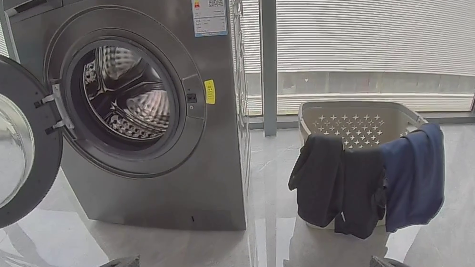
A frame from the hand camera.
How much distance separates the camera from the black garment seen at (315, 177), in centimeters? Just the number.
59.0
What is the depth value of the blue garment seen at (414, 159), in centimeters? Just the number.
55.4
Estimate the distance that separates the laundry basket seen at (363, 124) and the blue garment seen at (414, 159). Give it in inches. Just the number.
11.3
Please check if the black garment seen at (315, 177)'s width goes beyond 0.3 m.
No.
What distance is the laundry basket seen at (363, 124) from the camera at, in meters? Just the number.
0.823
